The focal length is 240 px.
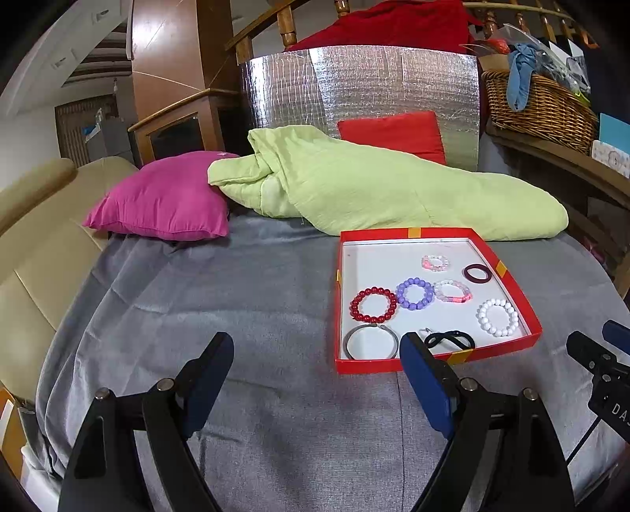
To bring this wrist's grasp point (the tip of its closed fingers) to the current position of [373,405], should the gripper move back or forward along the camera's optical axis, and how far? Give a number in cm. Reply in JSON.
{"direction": "forward", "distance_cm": 7.8}

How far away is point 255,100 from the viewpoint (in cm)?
83.4

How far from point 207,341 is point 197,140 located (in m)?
0.824

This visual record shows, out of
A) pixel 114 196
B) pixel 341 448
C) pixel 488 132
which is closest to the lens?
pixel 341 448

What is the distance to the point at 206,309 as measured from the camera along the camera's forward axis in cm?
35.5

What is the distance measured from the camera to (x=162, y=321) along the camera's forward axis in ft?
1.130

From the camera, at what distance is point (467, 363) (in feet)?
0.721

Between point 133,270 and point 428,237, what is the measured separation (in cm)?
63.1

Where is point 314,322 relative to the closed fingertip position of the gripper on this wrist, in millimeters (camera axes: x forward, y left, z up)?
(180, 0, -34)

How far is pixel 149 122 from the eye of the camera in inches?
27.25

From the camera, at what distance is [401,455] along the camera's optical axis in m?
0.160

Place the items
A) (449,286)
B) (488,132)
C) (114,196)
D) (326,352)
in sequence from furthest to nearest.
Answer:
(488,132), (114,196), (449,286), (326,352)

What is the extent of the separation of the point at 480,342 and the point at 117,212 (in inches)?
28.83

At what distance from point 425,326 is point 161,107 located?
1.124 meters

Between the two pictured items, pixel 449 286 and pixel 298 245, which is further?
pixel 298 245

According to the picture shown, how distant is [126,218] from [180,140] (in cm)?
53.3

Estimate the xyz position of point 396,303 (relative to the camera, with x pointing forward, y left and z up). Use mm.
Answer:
(312, -111, -46)

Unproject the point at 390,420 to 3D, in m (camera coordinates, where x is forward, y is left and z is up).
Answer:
(0.192, -0.073, -0.145)

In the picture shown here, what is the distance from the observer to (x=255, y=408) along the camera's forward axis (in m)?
0.217

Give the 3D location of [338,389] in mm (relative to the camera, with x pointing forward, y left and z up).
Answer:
(229, -24, -125)

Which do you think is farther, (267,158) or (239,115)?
(239,115)

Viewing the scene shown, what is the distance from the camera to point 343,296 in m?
0.340

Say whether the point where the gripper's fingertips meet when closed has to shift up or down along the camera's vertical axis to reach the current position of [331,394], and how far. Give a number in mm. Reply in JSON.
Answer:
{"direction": "down", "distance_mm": 93}

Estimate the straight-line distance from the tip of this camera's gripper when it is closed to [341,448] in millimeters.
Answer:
139

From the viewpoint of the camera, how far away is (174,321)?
1.118ft

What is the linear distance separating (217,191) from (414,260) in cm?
43.6

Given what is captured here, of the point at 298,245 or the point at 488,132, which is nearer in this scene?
the point at 298,245
